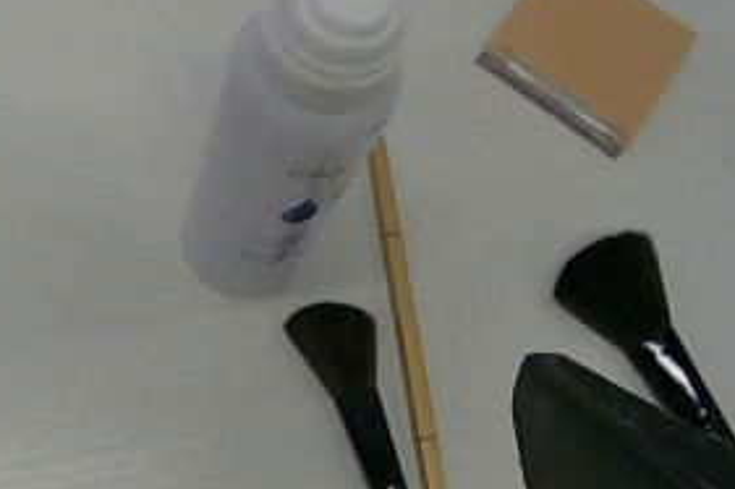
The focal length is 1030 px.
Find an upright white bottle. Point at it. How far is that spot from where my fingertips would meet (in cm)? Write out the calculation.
Where the fingertips would meet: at (213, 373), depth: about 14.9 cm
Upright white bottle: at (302, 137), depth: about 24.3 cm
Ahead = object depth - fingertip depth = 24.3 - 14.9 = 9.4 cm
Right of the fingertips: about 1.8 cm
Down from the fingertips: about -4.5 cm
Straight-line distance = sqrt(ahead^2 + right^2 + down^2) = sqrt(9.4^2 + 1.8^2 + (-4.5)^2) = 10.6 cm
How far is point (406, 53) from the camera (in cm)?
39.8
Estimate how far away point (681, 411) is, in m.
0.356
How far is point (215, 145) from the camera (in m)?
0.277
